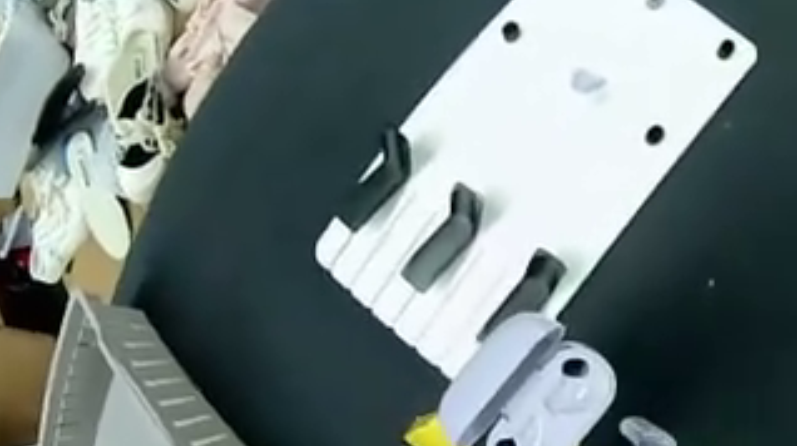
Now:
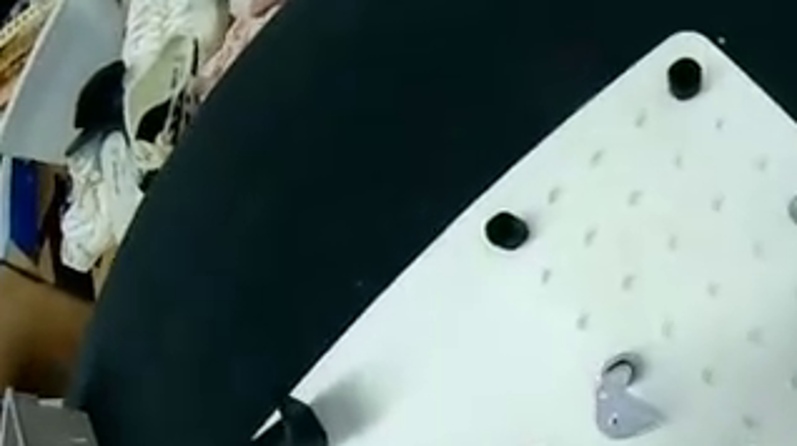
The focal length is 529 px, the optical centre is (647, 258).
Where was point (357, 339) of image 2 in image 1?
[426, 109]
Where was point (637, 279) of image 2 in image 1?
[581, 42]
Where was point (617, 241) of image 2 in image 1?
[568, 28]
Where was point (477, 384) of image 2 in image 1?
[505, 109]
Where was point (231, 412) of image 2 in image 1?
[319, 203]
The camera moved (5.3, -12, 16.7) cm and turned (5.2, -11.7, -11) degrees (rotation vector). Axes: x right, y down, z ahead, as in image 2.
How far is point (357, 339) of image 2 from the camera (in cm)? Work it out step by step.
Same point in image 1: (426, 109)
Lens distortion: too large to triangulate
Depth by eye ≈ 18.1 cm
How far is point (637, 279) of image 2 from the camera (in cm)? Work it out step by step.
Same point in image 1: (581, 42)
Lens distortion: too large to triangulate
Depth by eye ≈ 17.4 cm
